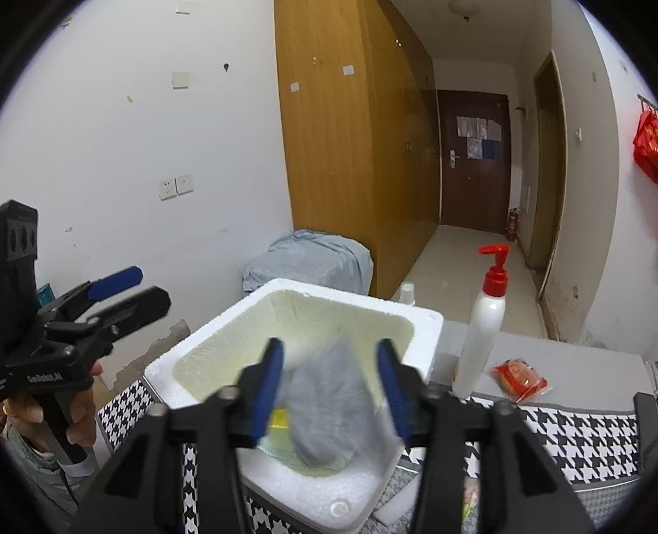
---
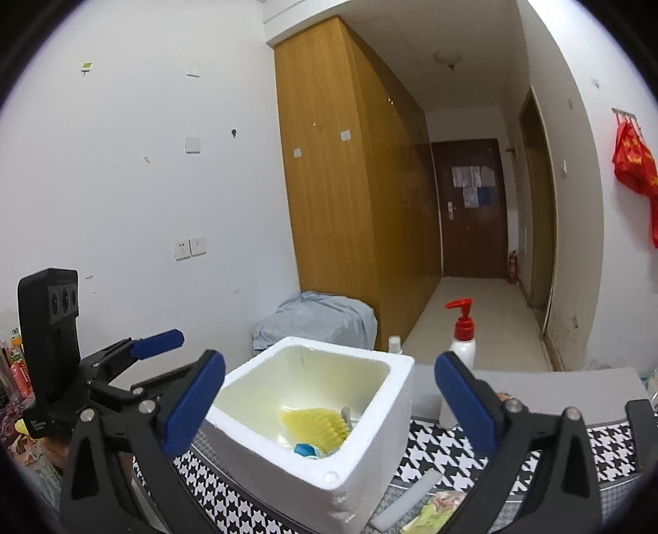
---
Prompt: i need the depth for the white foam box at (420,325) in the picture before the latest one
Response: About 18.2cm.

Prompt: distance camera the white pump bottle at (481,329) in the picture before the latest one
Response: It's roughly 22.8cm from the lens.

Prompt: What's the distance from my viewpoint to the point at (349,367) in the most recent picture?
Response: It's roughly 28.1cm from the lens.

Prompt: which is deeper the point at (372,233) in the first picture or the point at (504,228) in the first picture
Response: the point at (504,228) in the first picture

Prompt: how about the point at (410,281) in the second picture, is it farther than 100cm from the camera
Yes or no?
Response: yes

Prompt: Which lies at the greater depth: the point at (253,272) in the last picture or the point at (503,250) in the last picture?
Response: I'd go with the point at (503,250) in the last picture.

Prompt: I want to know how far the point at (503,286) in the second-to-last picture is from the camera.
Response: Estimated at 21.7cm.

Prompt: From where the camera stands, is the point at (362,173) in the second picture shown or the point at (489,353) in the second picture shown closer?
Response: The point at (362,173) in the second picture shown is in front.

